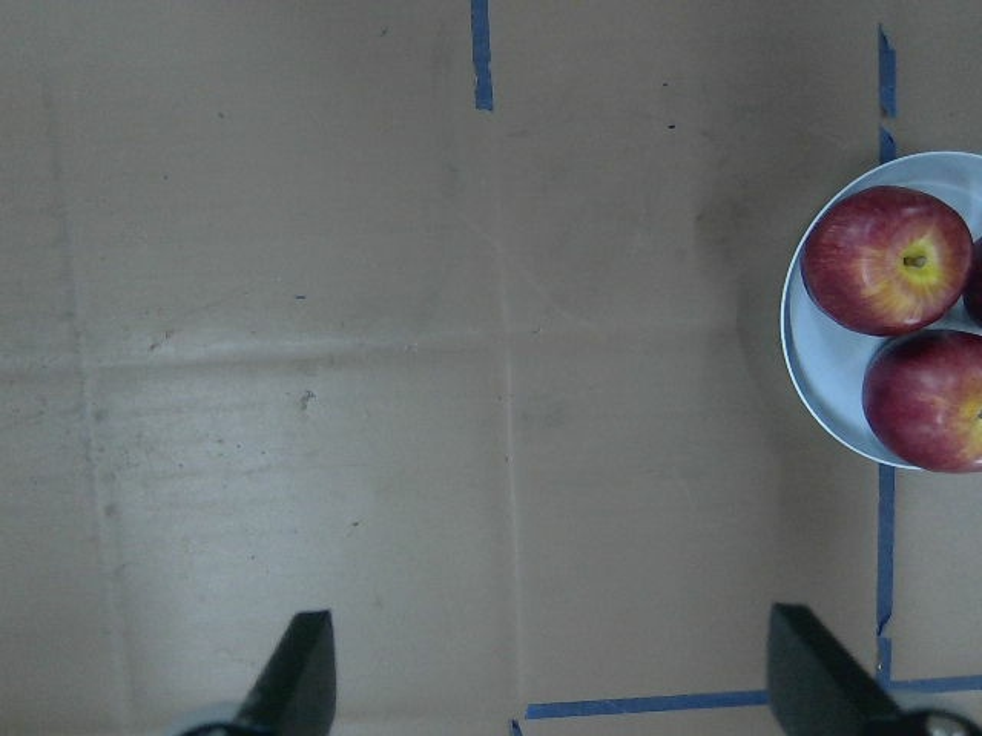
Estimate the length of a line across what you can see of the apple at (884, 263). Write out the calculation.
Actual size ≈ 7.6 cm
Endpoints: (867, 334), (904, 188)
Apparent size = √((904 − 867)² + (334 − 188)²) = 151 px
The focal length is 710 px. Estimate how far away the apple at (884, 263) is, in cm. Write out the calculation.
Depth = focal length × actual size / apparent size = 710 × 7.6 / 151 = 35.7 cm
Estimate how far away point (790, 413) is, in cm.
43.3
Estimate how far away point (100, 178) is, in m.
0.410
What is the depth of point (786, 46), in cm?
40.8
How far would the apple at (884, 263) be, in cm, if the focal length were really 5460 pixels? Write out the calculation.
Depth = focal length × actual size / apparent size = 5460 × 7.6 / 151 = 274.8 cm
